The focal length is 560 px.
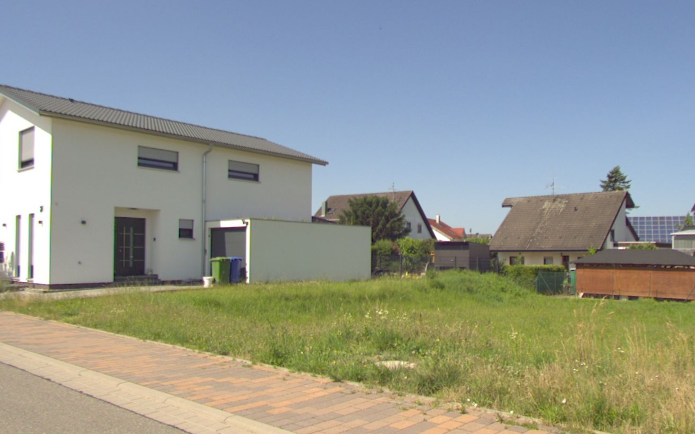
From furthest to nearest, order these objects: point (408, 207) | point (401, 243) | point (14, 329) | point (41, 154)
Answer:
point (408, 207) > point (401, 243) > point (41, 154) > point (14, 329)

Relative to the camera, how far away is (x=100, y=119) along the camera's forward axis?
2111cm

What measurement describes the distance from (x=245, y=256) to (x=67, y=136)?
23.6ft

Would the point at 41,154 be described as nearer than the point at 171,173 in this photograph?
Yes

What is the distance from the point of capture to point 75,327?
11243 millimetres

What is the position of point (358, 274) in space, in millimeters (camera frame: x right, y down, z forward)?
(528, 2567, 25543)

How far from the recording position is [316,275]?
930 inches

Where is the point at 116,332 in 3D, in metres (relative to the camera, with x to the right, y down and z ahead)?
(-4.10, 2.00, 10.10)

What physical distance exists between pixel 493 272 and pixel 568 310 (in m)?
9.25

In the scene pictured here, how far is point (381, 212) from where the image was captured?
55.9 m

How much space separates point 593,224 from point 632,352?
42.1m

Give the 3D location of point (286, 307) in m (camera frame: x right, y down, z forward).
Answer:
(-2.01, 2.98, 18.84)

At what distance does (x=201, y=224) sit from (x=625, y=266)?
23069 mm

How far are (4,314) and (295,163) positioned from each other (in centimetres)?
1533

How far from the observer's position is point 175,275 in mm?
22302

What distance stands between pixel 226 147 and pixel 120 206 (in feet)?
16.2

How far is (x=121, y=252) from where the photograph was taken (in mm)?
21716

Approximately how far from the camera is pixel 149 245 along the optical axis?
22.5 m

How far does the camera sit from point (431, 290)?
2638 centimetres

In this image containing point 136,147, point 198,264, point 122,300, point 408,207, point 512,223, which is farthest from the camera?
point 408,207

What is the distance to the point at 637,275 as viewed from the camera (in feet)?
99.5

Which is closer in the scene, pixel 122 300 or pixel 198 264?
pixel 122 300

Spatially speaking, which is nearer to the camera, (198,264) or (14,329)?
(14,329)
